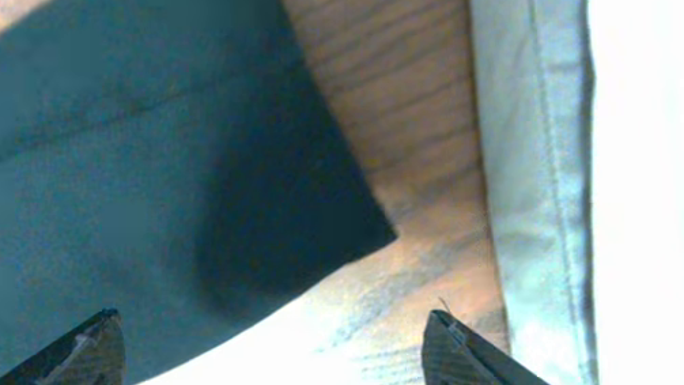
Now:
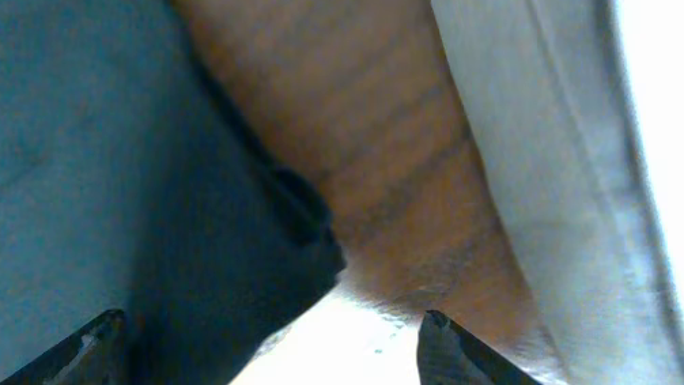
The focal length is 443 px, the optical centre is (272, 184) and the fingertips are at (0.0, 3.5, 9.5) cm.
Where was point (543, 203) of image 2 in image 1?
[523, 221]
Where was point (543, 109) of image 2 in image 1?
[536, 157]
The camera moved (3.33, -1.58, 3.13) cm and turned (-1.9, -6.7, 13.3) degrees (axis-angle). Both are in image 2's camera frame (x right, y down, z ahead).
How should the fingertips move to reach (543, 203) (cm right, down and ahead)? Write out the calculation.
Match in image 1: (523, 221)
Lens distortion: small
With the camera's turn undone = (523, 221) rotated by (1.9, 6.7, -13.3) degrees = (596, 139)
Shift in y = 139 - 203 = -64 px
Pixels from centre = 139 - 184 = -45 px
Depth = (focal length · move down - pixels from centre · move ahead) / shift = (443 · (-1.58) - (-45) · 3.13) / (-64) = (-699.94 - (-140.85)) / (-64) = -559.09 / (-64) = 8.7 cm
Right of the camera = (x - centre x) · depth / focal length = (543 - 272) · 8.7 / 443 = 5.3 cm
Down from the camera = (y - centre y) · depth / focal length = (203 - 184) · 8.7 / 443 = 0.4 cm
From the fingertips = (right, down, depth) - fingertips = (5.3, 0.4, 8.7) - (0.0, 3.5, 9.5) = (5.3, -3.1, -0.8) cm
Between the fingers? no
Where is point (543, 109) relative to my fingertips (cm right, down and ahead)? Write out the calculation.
Match in image 1: (536, 157)
Lens distortion: small
With the camera's turn undone = (536, 157) rotated by (1.9, 6.7, -13.3) degrees = (596, 68)
Shift in x = 596 - 543 = 53 px
Pixels from centre = 596 - 272 = 324 px
Depth = (focal length · move right - pixels from centre · move ahead) / shift = (443 · 3.33 - 324 · 3.13) / 53 = (1475.19 - 1014.12) / 53 = 461.07 / 53 = 8.7 cm
Right of the camera = (x - centre x) · depth / focal length = (543 - 272) · 8.7 / 443 = 5.3 cm
Down from the camera = (y - centre y) · depth / focal length = (109 - 184) · 8.7 / 443 = -1.5 cm
From the fingertips = (right, down, depth) - fingertips = (5.3, -1.5, 8.7) - (0.0, 3.5, 9.5) = (5.3, -5.0, -0.8) cm
Between the fingers? no
